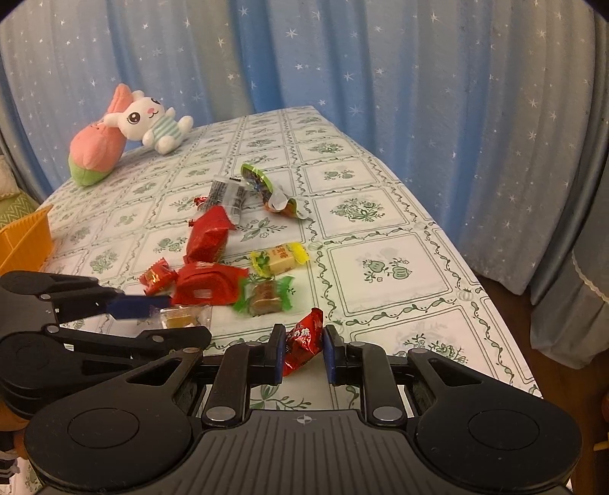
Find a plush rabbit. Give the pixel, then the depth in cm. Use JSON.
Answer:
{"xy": [152, 124], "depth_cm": 49.7}

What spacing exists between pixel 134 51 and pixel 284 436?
1.024 metres

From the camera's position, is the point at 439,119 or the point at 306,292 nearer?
the point at 306,292

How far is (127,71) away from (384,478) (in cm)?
116.4

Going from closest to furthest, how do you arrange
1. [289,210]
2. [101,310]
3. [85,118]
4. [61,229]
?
[101,310] < [289,210] < [61,229] < [85,118]

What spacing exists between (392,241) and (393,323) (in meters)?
0.088

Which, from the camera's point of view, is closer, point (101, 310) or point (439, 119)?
point (101, 310)

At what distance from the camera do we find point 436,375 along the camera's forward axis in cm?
7.0

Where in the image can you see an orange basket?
[23,238]

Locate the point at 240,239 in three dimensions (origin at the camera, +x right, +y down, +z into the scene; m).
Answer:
(-0.063, -0.024, 0.277)

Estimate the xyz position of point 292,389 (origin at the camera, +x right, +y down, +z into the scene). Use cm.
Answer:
(-0.6, 7.6, 16.0)

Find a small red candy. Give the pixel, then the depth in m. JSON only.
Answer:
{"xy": [305, 337], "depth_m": 0.136}

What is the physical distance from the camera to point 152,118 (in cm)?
49.4

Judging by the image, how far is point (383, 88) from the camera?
2.195 ft

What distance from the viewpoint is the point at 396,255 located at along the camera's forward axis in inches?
9.14

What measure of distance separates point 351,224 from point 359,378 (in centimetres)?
19.6

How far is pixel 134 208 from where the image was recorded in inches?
14.40

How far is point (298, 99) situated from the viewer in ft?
2.366

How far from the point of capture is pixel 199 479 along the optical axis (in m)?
0.037

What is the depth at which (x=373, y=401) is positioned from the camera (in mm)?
63
